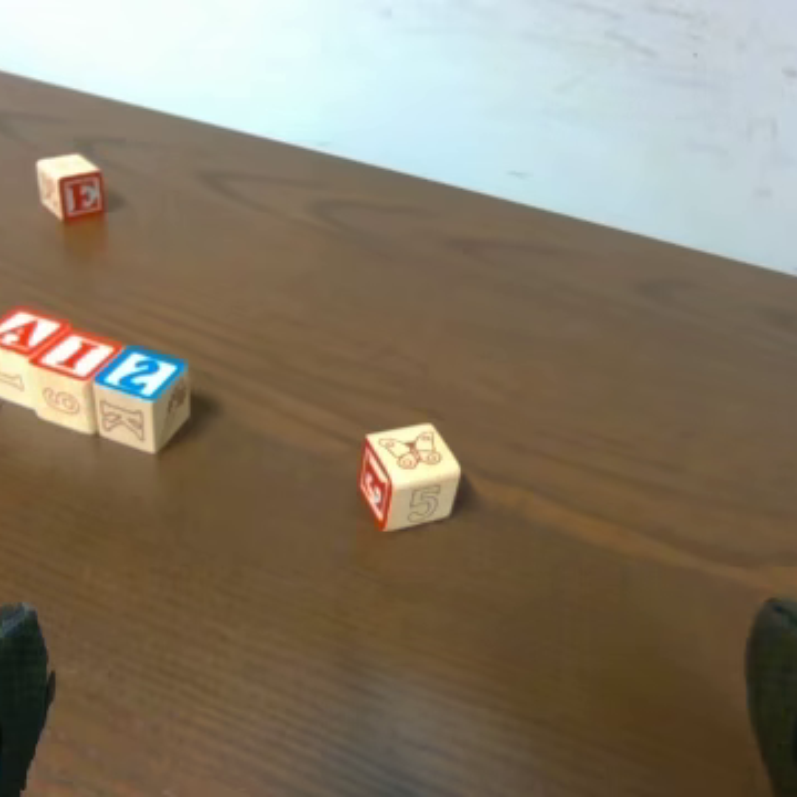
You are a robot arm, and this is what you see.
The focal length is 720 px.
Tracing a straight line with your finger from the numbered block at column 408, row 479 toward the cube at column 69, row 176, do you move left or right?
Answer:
left
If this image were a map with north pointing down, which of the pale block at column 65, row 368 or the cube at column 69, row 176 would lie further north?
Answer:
the pale block
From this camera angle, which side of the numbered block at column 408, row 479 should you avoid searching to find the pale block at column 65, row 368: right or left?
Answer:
right
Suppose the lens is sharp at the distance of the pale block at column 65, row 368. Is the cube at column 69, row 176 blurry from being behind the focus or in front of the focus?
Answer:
behind the focus
